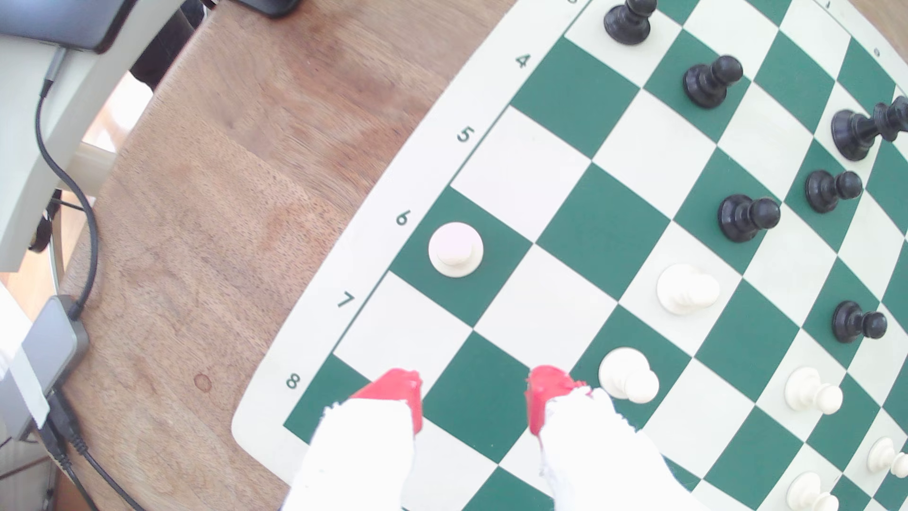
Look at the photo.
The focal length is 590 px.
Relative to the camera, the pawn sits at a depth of 7.8 inches.
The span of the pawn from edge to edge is 0.7 inches.
